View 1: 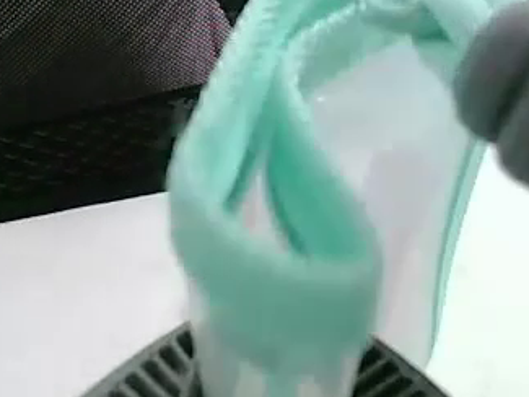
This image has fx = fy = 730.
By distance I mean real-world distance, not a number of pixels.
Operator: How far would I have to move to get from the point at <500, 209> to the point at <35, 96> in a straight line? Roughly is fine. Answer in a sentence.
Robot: It's about 49 centimeters.
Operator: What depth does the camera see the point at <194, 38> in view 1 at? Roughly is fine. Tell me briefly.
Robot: Somewhere near 76 centimeters.
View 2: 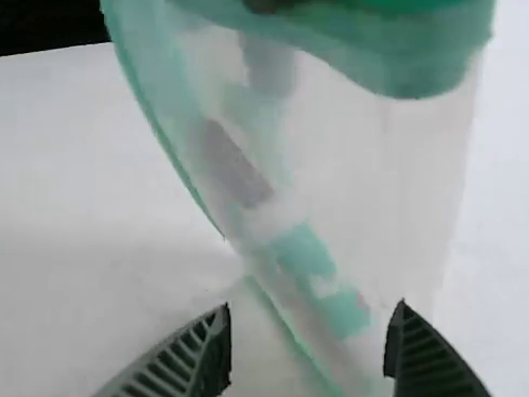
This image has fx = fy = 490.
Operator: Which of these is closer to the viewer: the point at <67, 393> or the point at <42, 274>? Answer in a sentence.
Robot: The point at <67, 393> is nearer the lens.
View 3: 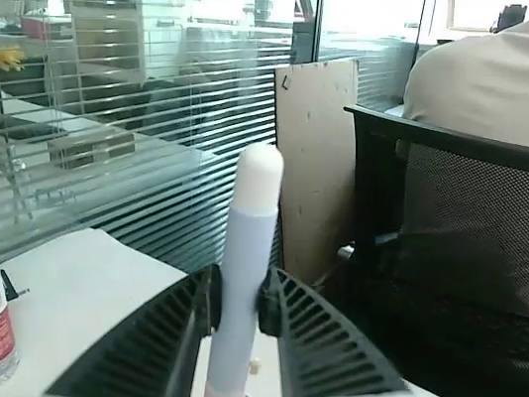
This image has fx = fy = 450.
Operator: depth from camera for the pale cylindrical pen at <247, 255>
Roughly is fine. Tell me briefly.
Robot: 13 centimeters from the camera.
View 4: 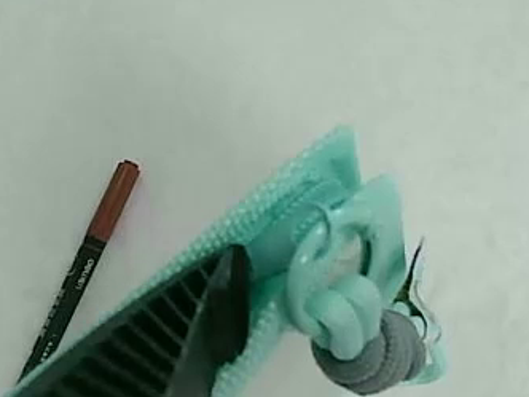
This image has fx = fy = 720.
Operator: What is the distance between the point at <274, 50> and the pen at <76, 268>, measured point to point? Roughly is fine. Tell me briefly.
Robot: About 14 centimeters.
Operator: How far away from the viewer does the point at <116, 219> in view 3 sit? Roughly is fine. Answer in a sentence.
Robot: The point at <116, 219> in view 3 sits about 92 centimeters away.
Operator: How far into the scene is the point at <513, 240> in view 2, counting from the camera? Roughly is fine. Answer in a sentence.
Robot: That's 33 centimeters.
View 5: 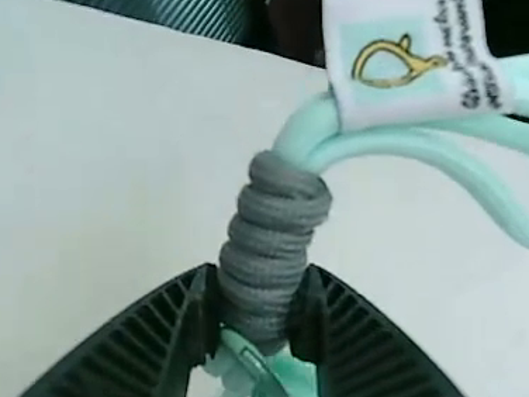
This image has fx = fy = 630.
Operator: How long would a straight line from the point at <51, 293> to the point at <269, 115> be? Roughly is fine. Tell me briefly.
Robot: Just about 20 centimeters.
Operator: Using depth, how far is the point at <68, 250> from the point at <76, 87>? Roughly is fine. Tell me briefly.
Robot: Straight line: 15 centimeters.
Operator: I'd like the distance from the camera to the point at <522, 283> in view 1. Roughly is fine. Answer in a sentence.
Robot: The depth is 38 centimeters.
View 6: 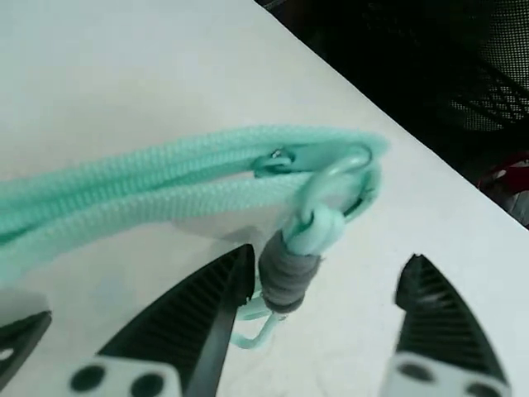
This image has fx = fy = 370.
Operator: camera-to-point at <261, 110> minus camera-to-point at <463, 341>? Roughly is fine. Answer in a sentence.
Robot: It's 26 centimeters farther away.
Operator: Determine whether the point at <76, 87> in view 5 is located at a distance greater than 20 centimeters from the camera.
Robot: Yes.
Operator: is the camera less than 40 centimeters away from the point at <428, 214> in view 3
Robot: No.
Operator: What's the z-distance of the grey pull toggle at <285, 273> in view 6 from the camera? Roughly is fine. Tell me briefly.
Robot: Roughly 13 centimeters.
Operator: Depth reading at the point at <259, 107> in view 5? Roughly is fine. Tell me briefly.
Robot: 48 centimeters.
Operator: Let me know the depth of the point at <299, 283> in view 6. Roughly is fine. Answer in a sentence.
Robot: It's roughly 14 centimeters from the lens.
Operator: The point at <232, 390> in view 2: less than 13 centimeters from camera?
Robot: No.
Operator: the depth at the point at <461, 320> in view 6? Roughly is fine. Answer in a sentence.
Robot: I'd estimate 9 centimeters.
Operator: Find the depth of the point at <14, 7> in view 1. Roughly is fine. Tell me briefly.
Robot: 69 centimeters from the camera.
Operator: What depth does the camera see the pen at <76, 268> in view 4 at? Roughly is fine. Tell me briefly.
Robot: Somewhere near 33 centimeters.
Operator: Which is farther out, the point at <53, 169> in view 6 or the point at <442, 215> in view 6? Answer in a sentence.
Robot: The point at <442, 215> in view 6 is further away.
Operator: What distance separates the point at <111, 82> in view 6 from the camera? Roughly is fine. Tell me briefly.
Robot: 31 centimeters.
